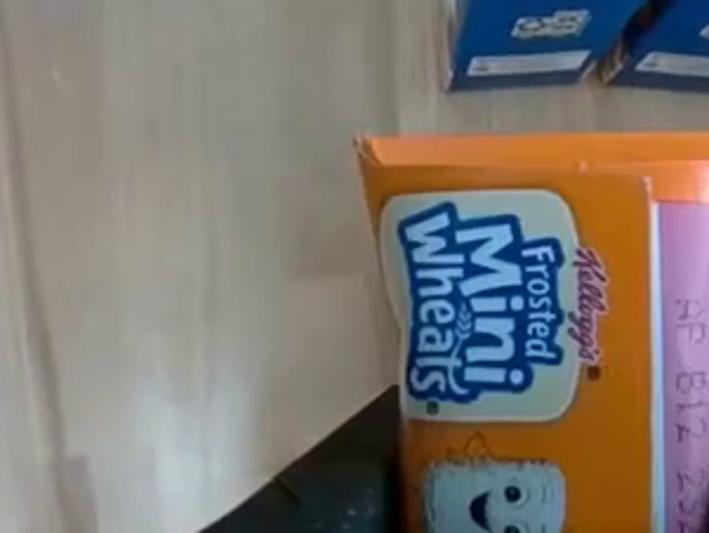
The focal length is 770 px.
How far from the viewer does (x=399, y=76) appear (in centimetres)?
23.8

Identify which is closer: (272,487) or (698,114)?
(272,487)

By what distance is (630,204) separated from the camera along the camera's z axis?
0.233 feet

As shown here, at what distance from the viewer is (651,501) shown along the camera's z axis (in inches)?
2.81

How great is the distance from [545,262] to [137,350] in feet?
0.71

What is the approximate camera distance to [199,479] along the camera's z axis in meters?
0.26

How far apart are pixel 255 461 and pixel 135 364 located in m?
0.05

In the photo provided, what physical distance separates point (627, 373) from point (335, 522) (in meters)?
0.03

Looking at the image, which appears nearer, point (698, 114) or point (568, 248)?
point (568, 248)

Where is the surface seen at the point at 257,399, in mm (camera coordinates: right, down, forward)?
(-31, 45, 266)

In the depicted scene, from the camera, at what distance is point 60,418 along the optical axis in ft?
0.87

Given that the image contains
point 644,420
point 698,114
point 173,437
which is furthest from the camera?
point 173,437

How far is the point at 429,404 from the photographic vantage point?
7.6cm

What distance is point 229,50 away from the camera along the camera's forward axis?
0.28 meters

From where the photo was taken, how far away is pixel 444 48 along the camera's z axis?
0.767 ft

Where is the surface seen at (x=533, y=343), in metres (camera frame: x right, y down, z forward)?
(0.017, 0.007, 0.073)

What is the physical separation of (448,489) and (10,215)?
23.5 centimetres

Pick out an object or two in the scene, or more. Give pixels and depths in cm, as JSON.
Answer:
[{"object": "orange box", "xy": [545, 468], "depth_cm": 7.3}]
